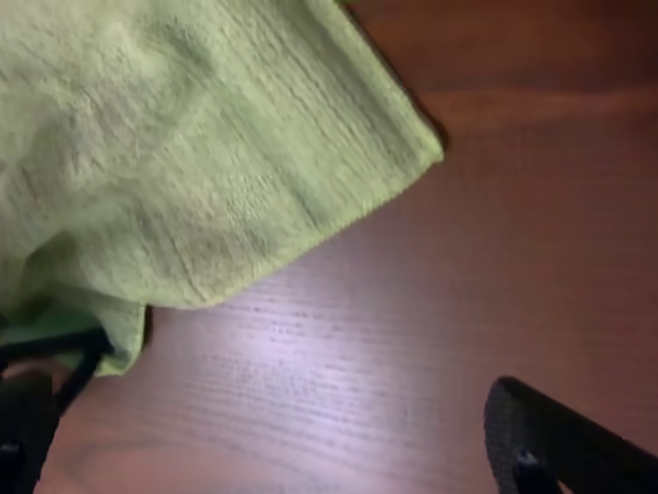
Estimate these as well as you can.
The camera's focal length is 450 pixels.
Is the cloth near (108, 151) left or right of the gripper, and by how much? I need it in inches.
3.2 to the left
How far does the arm still need to advance before the fingertips are even with the cloth near (108, 151)? I need it in inches. Leave out the unit.
6.0
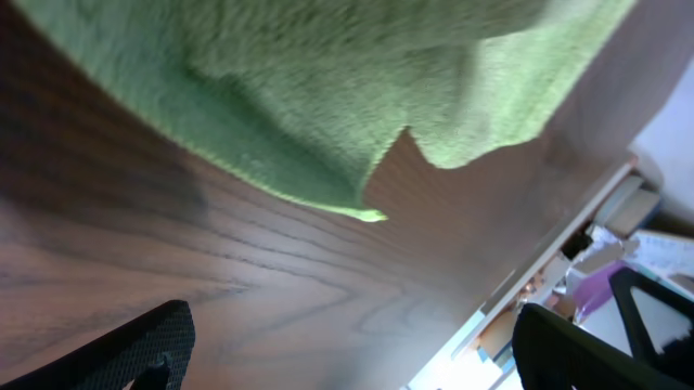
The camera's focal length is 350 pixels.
Is the green cloth near (283, 85) left or right of the gripper, and by how much? I need it in inches.
0.7 to the left
How far does the arm still need to advance before the fingertips are even with the green cloth near (283, 85)? I need it in inches. Leave out the unit.
1.5
